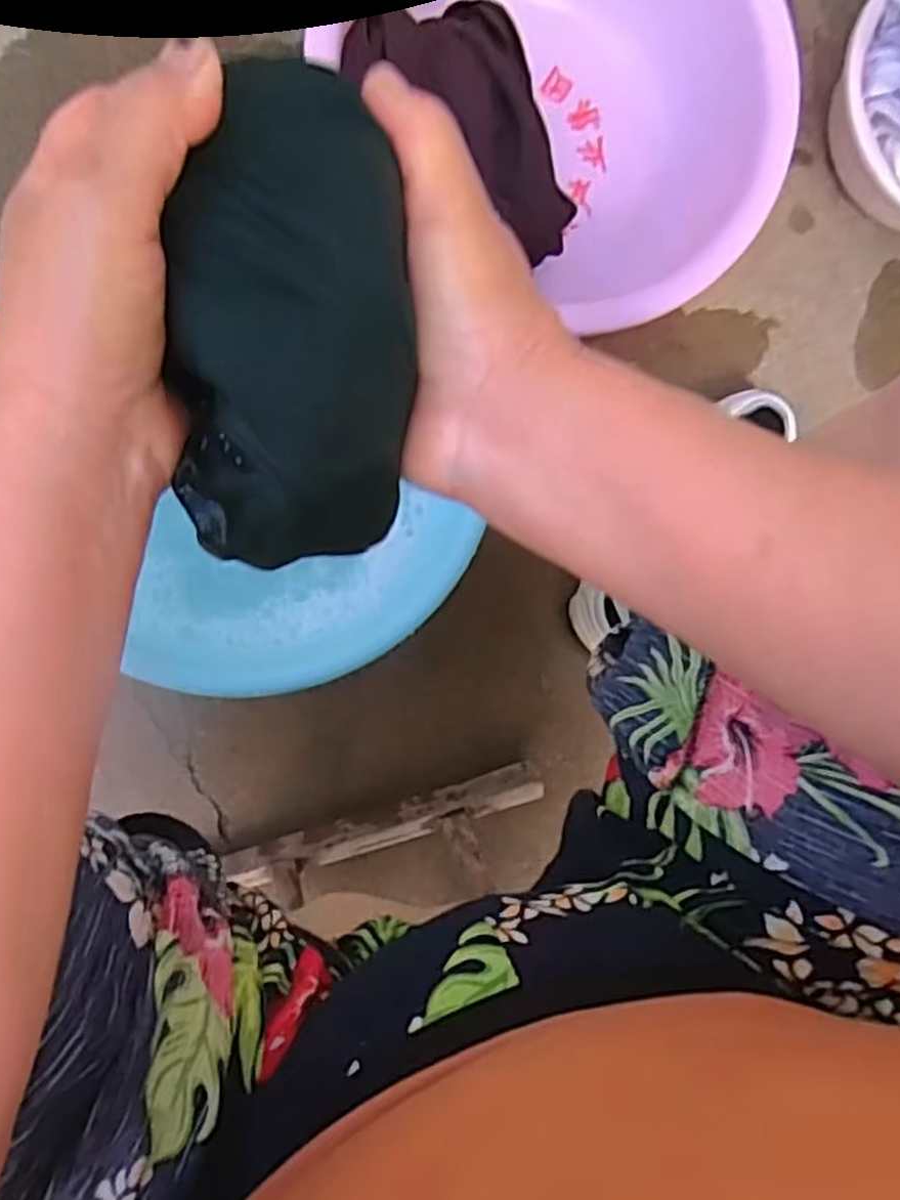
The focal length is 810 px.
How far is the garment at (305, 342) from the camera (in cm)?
23.1
